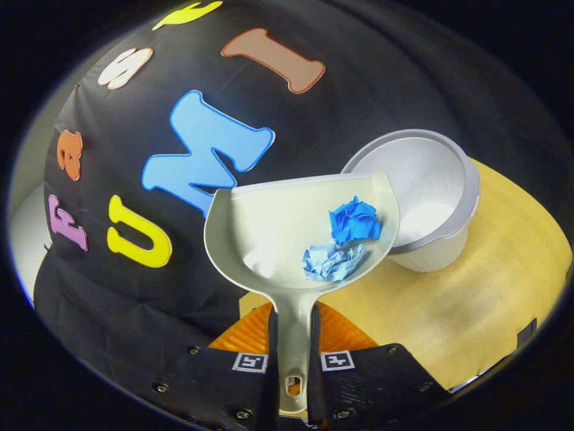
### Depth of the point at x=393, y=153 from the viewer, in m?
0.304 m.

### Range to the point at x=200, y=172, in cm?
46.4 cm.

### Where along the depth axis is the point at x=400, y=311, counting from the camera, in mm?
345 mm.

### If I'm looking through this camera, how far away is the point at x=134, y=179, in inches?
16.2 in.

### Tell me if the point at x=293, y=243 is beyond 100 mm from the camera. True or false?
True.

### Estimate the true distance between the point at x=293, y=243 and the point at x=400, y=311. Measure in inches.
15.5 in.

